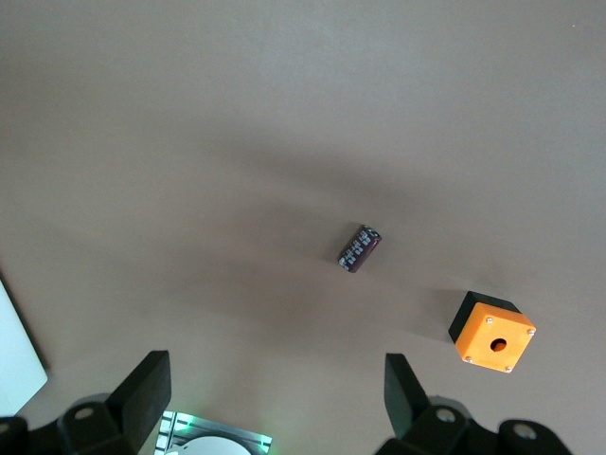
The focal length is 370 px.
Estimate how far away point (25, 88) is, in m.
0.457
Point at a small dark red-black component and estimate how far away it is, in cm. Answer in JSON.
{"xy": [366, 237], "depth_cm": 47.9}
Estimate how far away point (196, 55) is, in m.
0.435
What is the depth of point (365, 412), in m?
0.615
